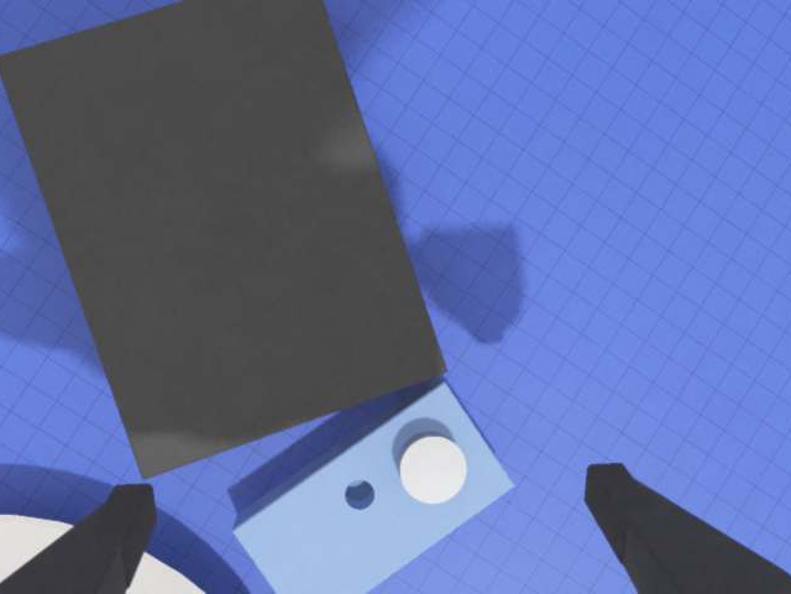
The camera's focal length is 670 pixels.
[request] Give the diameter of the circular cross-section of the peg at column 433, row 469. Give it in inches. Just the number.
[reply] 0.8
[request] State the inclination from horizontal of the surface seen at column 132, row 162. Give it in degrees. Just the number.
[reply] 0
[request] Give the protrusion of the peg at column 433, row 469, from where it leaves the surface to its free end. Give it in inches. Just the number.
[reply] 0.3
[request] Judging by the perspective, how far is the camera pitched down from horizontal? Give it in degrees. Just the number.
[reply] 83
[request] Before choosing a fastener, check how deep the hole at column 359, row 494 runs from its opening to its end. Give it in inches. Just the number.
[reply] 0.3
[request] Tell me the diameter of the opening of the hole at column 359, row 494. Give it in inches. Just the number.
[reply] 0.3
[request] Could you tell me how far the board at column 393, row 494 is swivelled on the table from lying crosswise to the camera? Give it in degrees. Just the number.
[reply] 34
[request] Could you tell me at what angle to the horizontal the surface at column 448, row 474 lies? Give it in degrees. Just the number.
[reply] 0
